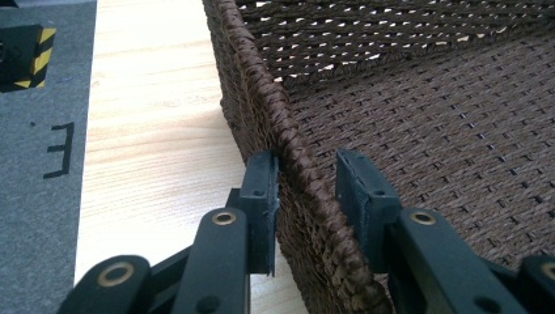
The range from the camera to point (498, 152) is 22.2 cm.
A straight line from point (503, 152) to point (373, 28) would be 14.2 cm long.
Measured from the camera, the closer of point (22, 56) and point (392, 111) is point (392, 111).
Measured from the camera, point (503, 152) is 22.3 cm away.
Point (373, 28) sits 22.3 cm from the camera.
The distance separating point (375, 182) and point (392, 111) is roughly 17.8 cm.
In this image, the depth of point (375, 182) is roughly 8.1 cm.
